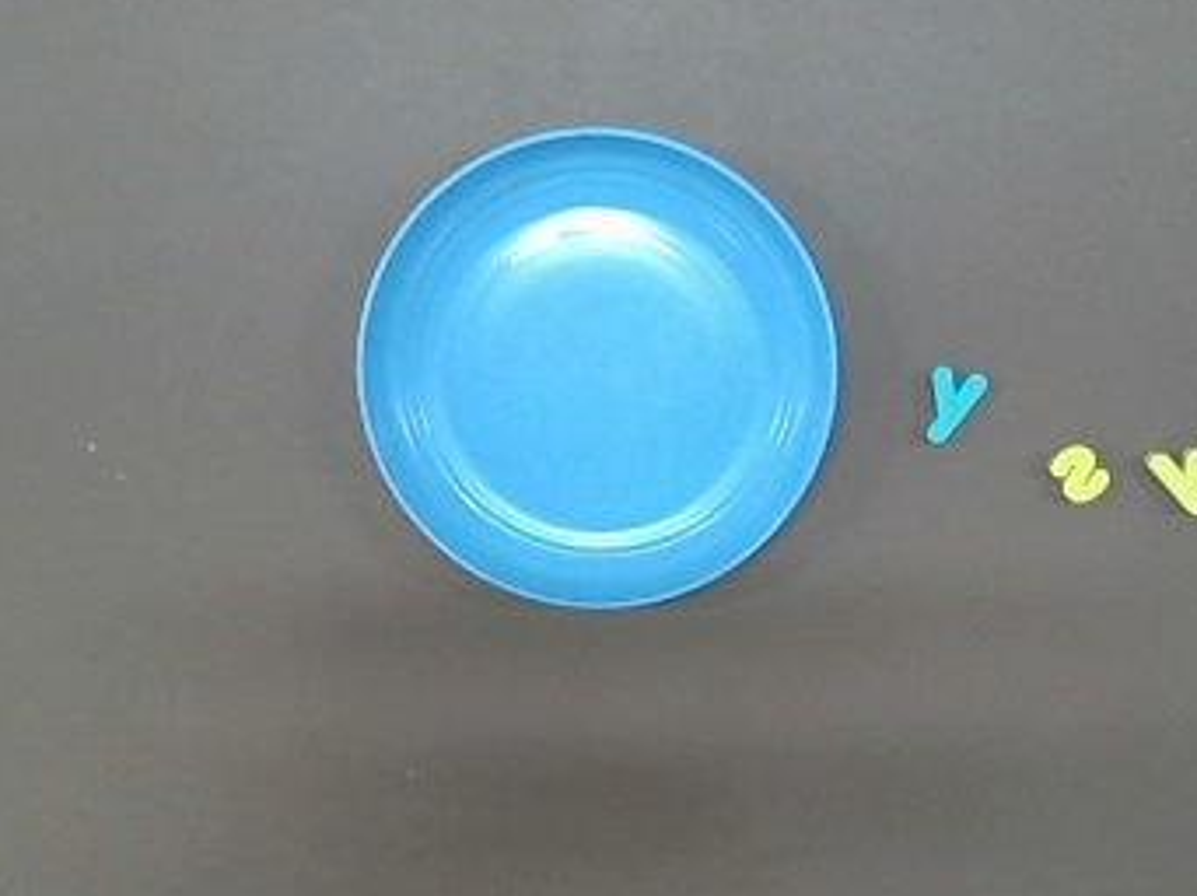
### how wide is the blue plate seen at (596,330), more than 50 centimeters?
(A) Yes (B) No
B

